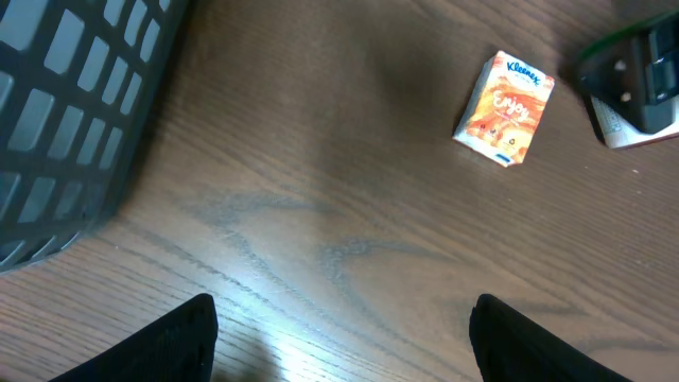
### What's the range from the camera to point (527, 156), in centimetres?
28.4 cm, roughly.

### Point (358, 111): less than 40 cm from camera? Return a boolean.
true

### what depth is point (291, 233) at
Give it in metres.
About 0.263 m.

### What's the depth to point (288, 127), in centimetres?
Around 27.0 cm.

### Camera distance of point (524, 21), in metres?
Around 0.293 m.

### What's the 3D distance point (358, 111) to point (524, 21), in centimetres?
Approximately 16.7 cm.

